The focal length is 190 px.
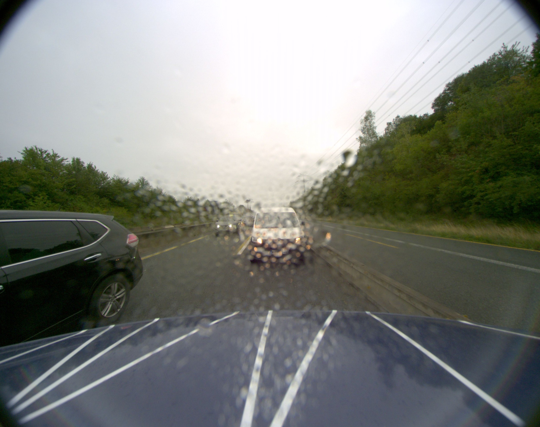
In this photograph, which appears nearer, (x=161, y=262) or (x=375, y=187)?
(x=161, y=262)

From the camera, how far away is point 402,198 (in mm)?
18365

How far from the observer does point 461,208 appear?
13.5 meters

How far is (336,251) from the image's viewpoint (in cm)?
797

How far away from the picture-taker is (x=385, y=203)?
2122 centimetres

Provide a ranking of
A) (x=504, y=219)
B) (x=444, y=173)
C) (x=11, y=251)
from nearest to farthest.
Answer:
1. (x=11, y=251)
2. (x=504, y=219)
3. (x=444, y=173)

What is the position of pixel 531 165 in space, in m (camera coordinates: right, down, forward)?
(13.92, -2.65, 10.13)

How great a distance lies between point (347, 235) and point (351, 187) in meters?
28.4

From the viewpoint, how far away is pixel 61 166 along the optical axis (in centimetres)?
3201

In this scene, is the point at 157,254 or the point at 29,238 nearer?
the point at 29,238

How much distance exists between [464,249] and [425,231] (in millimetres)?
5216

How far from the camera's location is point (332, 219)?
3014 centimetres

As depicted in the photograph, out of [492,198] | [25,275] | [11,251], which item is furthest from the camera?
[492,198]

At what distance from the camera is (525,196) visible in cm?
918

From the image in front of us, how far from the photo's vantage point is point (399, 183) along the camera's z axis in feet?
71.9

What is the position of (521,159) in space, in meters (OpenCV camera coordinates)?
(13.80, -3.10, 10.45)

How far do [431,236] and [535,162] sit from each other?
20.0 feet

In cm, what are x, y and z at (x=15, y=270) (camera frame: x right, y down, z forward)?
(-271, 58, 201)

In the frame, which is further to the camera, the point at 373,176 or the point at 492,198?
the point at 373,176

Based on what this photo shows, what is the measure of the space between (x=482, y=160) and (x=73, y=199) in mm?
51717

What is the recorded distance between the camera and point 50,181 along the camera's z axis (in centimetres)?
2723

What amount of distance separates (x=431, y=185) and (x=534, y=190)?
6.79 metres

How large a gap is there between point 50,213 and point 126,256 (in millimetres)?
32310
